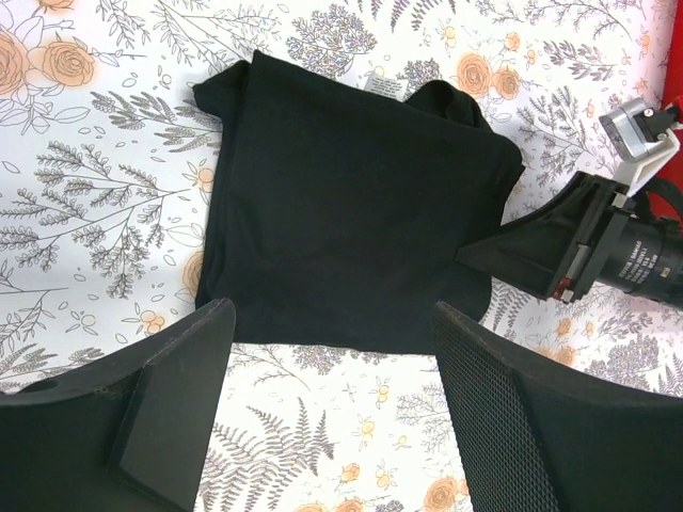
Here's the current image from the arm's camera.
Tell me the distance between the black t-shirt seen at <352, 203> and the spot at <105, 213>.
[1] 0.122 metres [2] 0.258 metres [3] 0.177 metres [4] 0.084 metres
3
Depth-wise, how much farther is the spot at <290, 363> than the spot at <471, 394>?
[1] 0.791 metres [2] 0.232 metres [3] 1.461 metres [4] 0.428 metres
2
How much is the distance from the spot at <471, 394> to the spot at <221, 118>?
[1] 0.027 metres [2] 0.057 metres [3] 0.121 metres [4] 0.255 metres
4
camera to the black t-shirt seen at <352, 203> distance pls
[1] 0.335 metres [2] 0.175 metres [3] 0.642 metres
1
